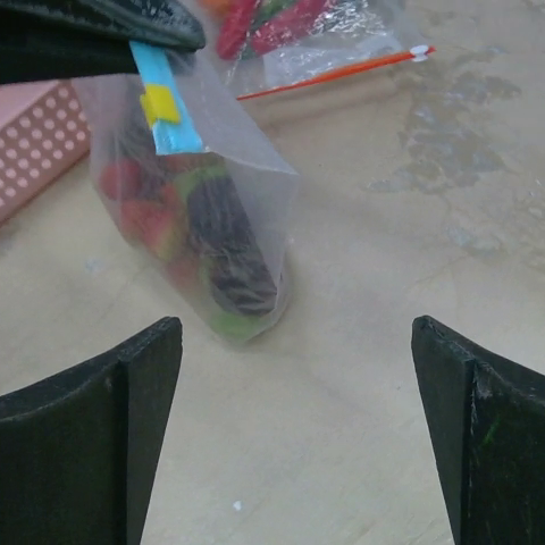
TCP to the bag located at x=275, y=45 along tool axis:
0.39 m.
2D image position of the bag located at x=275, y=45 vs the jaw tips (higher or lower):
Higher.
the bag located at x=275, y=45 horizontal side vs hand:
Left.
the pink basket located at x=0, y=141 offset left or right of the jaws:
0.27 m left.
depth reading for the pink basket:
0.40 m.
